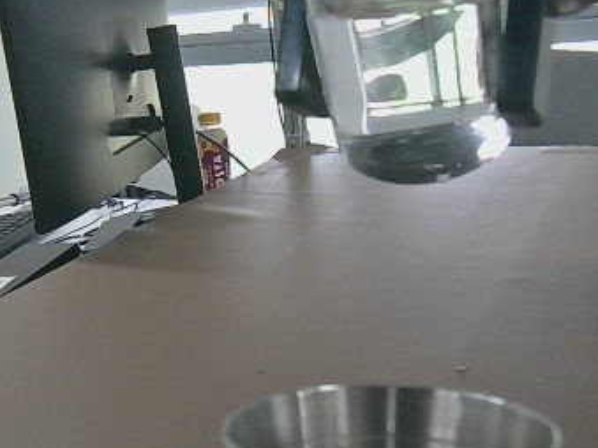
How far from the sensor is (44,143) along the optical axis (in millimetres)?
935

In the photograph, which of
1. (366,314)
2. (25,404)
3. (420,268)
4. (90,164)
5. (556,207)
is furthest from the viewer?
(90,164)

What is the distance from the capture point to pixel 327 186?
3.779 feet

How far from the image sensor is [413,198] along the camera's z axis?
3.428 feet

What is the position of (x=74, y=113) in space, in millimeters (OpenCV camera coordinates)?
(-270, -132, 1005)

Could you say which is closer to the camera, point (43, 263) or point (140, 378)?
point (140, 378)

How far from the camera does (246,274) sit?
829 mm

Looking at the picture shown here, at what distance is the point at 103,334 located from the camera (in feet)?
2.357

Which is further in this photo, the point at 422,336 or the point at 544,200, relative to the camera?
the point at 544,200

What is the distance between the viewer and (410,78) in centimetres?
17.9

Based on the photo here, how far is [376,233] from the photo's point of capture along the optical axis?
36.00 inches

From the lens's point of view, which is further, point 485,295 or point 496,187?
point 496,187

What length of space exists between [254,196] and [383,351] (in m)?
0.542

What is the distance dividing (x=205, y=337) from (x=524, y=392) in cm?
27.2

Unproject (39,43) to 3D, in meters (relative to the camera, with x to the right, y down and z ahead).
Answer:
(-0.286, -0.199, 0.926)

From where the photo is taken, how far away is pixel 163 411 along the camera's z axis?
0.570 metres

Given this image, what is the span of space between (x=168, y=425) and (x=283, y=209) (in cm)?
54.0

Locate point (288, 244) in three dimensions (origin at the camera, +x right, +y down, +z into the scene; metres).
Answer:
(-0.012, 0.023, 0.911)

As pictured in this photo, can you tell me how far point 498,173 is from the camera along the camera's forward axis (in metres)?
1.120

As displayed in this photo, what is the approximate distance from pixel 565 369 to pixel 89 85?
2.327 ft

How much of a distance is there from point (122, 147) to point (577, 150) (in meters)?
0.650

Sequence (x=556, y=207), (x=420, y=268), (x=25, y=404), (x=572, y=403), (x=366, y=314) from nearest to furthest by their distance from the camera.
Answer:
(x=572, y=403) → (x=25, y=404) → (x=366, y=314) → (x=420, y=268) → (x=556, y=207)

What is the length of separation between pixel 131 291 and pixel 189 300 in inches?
3.02
